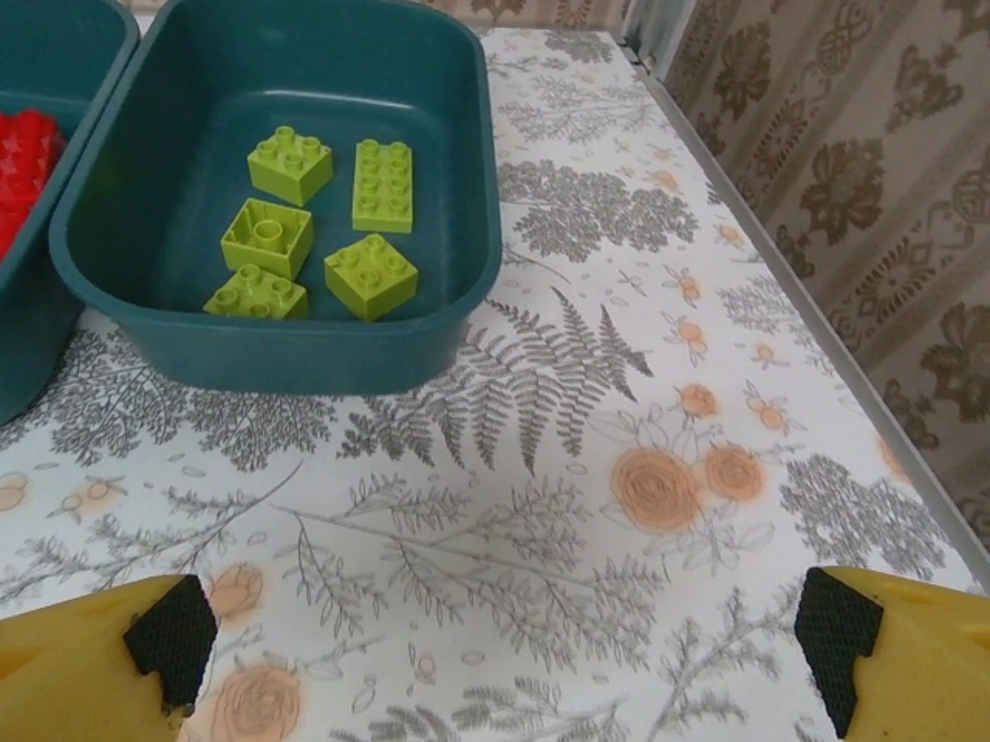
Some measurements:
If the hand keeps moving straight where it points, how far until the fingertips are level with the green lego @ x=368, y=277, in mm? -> 202
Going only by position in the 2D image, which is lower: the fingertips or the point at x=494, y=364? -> the fingertips
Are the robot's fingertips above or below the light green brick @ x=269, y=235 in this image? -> below
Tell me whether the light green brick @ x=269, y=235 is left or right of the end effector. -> left
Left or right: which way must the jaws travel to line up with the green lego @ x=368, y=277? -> left
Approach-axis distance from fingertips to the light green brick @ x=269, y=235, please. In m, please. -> 0.223
